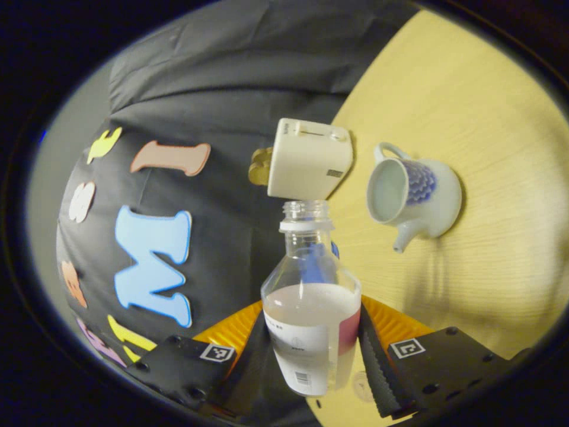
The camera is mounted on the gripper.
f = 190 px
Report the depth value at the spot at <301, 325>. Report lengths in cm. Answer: 8.7 centimetres.
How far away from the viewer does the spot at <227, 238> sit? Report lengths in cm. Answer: 51.3 centimetres.
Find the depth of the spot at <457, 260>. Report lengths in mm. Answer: 117 millimetres.
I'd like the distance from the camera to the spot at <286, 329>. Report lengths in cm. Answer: 9.0 centimetres.
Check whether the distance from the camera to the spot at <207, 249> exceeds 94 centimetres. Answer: Nope.
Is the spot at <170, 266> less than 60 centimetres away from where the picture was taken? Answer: Yep.
